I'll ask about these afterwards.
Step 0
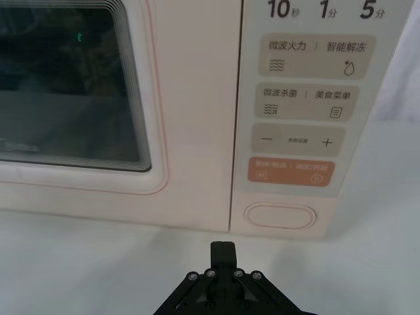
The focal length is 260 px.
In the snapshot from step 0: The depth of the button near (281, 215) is 21 cm.
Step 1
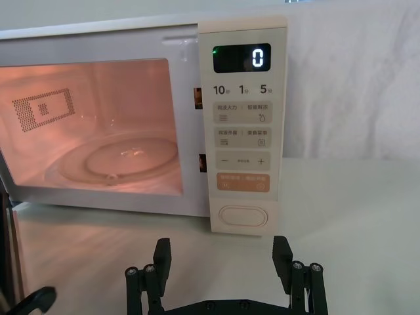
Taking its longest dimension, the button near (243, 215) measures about 6 cm.
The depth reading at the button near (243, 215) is 31 cm.
